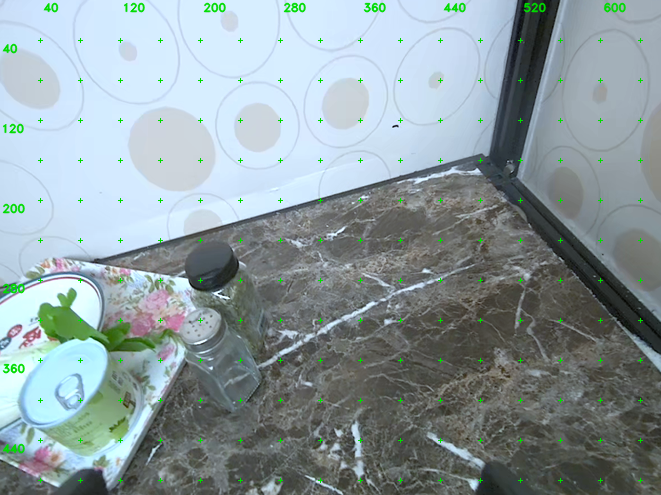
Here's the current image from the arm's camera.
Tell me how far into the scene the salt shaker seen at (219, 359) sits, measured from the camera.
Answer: Approx. 276 millimeters
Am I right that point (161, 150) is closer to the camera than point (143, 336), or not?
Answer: No
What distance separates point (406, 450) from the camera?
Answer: Approx. 280 millimeters
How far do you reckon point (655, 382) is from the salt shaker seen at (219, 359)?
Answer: Approx. 321 millimeters
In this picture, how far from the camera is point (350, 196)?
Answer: Approx. 506 millimeters
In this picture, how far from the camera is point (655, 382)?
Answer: Approx. 297 millimeters
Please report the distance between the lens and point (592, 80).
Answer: Approx. 415 millimeters
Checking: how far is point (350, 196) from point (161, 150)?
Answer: Approx. 246 millimeters
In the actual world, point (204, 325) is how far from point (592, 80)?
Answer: Approx. 433 millimeters
